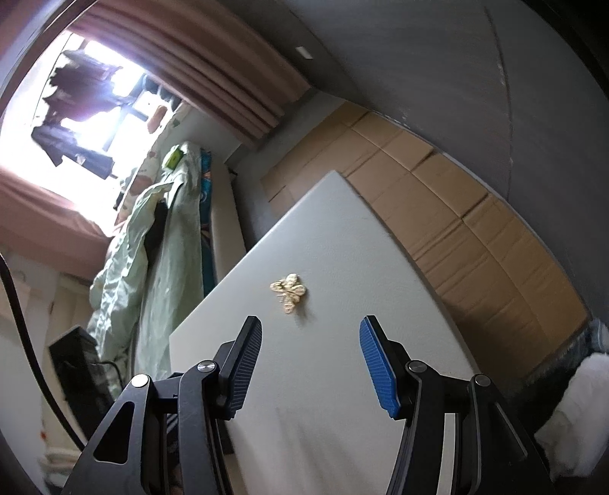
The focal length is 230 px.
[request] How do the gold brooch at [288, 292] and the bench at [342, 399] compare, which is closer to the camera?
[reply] The bench.
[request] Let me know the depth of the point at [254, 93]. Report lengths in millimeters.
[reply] Approximately 1114 mm.
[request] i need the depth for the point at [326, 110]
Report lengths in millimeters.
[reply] Approximately 1116 mm.
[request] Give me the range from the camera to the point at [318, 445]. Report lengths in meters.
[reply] Approximately 0.155 m.
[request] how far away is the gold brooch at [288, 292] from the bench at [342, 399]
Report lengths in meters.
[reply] Approximately 0.113 m.
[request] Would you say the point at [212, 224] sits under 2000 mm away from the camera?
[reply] Yes.
